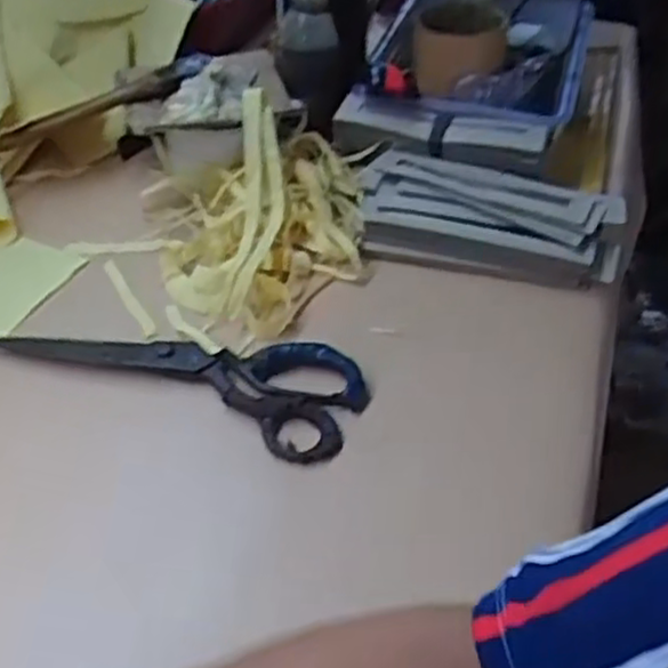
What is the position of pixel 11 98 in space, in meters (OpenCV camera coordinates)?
(-0.251, -0.184, 0.672)

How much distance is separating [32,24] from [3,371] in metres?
0.329

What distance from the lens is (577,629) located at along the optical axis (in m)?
0.276

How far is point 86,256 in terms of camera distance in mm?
614

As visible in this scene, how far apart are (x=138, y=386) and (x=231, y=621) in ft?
0.493

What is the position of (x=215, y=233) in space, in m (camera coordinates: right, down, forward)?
(-0.082, -0.070, 0.592)

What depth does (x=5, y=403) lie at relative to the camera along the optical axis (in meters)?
0.520

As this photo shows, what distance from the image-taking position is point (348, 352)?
0.533 m

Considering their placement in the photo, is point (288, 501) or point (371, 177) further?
point (371, 177)

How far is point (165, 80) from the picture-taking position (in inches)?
24.47

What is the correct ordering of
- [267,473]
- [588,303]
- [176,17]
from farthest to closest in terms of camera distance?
[176,17] > [588,303] > [267,473]

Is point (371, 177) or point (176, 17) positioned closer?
point (371, 177)

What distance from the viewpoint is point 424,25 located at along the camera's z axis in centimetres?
71.7

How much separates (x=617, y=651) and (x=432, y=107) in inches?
18.50

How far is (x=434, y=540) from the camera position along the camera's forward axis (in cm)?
49.2

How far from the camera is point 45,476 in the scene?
19.93 inches

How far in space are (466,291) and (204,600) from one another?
263mm

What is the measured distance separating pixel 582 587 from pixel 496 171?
39.1 centimetres

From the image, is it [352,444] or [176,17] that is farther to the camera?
[176,17]

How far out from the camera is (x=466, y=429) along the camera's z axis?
19.40 inches

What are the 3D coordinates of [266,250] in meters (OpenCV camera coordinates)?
(-0.045, -0.056, 0.574)

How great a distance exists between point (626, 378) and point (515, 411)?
258 millimetres

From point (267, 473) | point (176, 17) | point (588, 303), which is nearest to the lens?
point (267, 473)
